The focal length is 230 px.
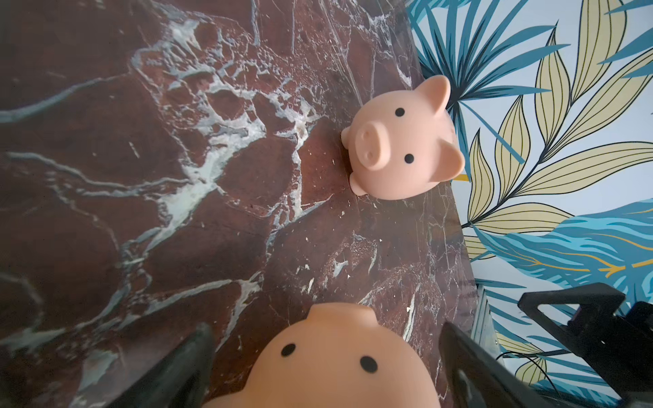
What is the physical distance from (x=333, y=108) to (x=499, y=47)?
481 millimetres

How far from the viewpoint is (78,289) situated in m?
0.098

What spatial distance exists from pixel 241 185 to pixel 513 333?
80.2cm

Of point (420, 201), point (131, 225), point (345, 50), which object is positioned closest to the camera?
point (131, 225)

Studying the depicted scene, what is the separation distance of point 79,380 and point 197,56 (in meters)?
0.171

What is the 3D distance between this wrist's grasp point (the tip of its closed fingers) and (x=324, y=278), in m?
0.109

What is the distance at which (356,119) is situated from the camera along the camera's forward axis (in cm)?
21.8

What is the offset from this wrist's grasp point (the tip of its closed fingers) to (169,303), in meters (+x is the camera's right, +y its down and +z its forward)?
(-0.082, -0.001, 0.025)

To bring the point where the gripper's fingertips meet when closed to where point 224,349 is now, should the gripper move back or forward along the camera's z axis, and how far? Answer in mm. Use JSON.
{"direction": "forward", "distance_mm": 40}

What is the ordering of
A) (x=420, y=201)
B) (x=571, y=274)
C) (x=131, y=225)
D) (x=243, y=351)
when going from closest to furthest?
(x=131, y=225)
(x=243, y=351)
(x=420, y=201)
(x=571, y=274)

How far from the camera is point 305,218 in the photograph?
19.9 centimetres

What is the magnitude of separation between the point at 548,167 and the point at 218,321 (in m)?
0.659

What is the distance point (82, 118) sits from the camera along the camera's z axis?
10.8cm

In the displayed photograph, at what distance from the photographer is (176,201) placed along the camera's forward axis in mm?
130

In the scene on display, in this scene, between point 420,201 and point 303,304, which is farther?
point 420,201

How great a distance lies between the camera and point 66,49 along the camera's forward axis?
0.107m

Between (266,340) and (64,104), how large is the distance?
0.526 ft

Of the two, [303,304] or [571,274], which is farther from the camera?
[571,274]

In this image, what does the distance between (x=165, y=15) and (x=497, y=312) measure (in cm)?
84.5

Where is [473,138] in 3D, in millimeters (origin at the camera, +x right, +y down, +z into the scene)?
(363, -149, 558)

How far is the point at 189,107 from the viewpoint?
0.143 meters

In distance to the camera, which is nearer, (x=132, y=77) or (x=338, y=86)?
(x=132, y=77)

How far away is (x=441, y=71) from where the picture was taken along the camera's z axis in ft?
1.852

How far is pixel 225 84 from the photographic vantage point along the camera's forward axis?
164 mm

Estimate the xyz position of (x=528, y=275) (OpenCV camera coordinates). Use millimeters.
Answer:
(500, 167, 561)

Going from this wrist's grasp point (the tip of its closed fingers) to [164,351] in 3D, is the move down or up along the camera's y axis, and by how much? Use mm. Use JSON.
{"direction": "down", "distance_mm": 20}

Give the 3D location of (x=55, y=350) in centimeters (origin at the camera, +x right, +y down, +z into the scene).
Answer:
(-10.8, 5.5, 9.1)
